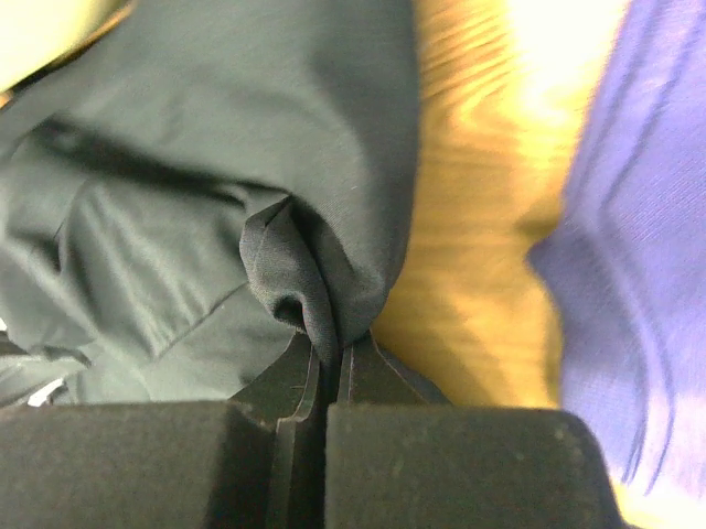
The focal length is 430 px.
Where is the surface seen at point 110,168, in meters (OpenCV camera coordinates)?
(-0.113, -0.046, 0.198)

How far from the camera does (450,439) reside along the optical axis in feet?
0.107

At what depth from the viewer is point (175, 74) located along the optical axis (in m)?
0.161

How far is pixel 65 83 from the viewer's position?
0.185 metres

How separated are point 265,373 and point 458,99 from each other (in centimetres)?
9.4

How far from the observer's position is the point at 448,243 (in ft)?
0.516

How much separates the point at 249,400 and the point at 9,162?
0.726 ft

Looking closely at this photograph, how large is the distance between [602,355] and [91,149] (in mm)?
224

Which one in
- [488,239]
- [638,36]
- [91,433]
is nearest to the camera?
[91,433]

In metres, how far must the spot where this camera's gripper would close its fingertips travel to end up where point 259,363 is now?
0.061

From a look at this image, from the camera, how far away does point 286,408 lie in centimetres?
7.3

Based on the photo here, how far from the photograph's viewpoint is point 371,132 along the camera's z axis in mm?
124

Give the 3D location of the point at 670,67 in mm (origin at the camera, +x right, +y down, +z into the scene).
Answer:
(63, -40, 85)

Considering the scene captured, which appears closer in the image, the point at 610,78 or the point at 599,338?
the point at 610,78

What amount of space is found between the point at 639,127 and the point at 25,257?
0.281 m

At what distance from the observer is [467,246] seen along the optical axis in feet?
0.505

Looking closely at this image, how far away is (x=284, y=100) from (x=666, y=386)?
0.457 feet

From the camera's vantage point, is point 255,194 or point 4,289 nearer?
point 255,194

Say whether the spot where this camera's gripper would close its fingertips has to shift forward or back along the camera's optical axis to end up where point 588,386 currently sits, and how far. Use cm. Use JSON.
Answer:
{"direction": "back", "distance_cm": 2.1}

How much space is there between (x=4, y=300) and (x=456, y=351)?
0.266 m

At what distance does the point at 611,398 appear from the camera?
12.5 centimetres

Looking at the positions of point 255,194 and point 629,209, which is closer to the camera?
point 629,209

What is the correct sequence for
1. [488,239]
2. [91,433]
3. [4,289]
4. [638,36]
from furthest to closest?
[4,289] > [488,239] > [638,36] > [91,433]

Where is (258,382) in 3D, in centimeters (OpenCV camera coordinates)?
(-2.0, 2.4, 8.8)

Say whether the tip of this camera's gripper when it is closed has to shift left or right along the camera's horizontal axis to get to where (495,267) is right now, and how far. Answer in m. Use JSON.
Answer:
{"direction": "right", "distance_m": 0.055}

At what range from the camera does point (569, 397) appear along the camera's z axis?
13.4 cm

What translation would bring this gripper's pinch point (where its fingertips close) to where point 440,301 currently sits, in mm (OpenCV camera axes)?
(40, -6, 26)
